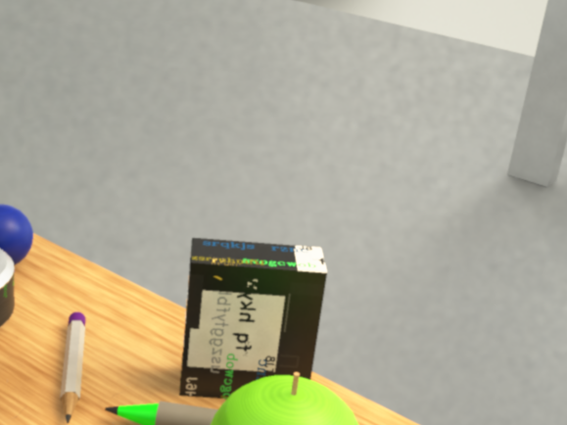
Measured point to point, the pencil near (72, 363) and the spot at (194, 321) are seven centimetres apart.
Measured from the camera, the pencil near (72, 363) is forty-nine centimetres away.
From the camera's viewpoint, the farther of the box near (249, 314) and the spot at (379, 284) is the spot at (379, 284).
